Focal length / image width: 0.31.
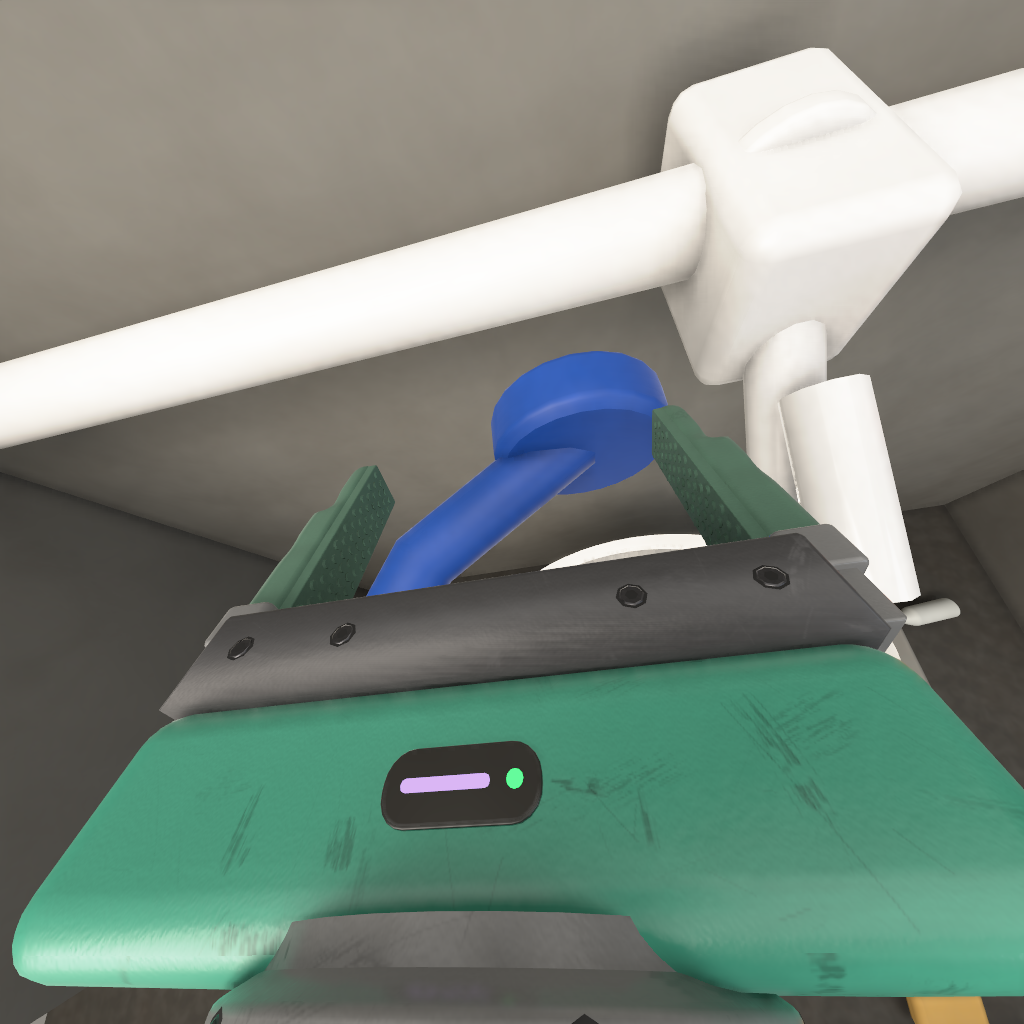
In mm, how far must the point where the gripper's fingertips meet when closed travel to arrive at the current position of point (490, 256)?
222

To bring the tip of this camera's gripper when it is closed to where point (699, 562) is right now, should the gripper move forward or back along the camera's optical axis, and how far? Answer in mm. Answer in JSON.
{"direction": "back", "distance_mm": 90}

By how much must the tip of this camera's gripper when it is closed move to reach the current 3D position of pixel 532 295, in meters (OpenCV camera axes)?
(0.016, -0.155, 0.149)

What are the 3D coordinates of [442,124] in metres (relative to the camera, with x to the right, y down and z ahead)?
(-0.061, -0.339, 0.323)

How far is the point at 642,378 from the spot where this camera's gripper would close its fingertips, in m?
0.085

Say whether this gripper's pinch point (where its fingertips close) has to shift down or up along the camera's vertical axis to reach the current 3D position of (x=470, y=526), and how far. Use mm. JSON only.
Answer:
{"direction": "down", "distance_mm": 29}

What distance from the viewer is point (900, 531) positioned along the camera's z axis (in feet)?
0.782

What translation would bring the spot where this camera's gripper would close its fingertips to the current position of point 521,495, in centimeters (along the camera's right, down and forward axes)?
(0.5, 1.3, 5.0)

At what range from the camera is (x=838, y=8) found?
28.6cm

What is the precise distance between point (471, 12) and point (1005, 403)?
4.250 ft

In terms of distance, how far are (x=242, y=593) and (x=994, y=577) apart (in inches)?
104.83

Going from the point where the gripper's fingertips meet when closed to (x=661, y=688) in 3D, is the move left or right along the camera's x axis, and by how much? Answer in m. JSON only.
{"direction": "right", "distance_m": 0.019}

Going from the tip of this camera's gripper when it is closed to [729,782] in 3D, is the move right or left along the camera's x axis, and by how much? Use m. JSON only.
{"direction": "right", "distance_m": 0.022}

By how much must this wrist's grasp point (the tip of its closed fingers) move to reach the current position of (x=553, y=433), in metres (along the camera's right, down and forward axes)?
(0.021, -0.019, 0.038)

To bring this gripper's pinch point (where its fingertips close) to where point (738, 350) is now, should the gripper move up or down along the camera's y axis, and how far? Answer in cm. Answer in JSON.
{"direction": "up", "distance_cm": 10.6}

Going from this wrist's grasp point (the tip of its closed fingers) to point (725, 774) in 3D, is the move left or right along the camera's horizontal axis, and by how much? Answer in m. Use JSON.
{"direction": "right", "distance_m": 0.022}

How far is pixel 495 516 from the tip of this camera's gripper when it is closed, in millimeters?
55

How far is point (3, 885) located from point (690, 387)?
1.470 metres

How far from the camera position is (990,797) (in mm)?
33

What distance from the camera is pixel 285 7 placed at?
0.260 m
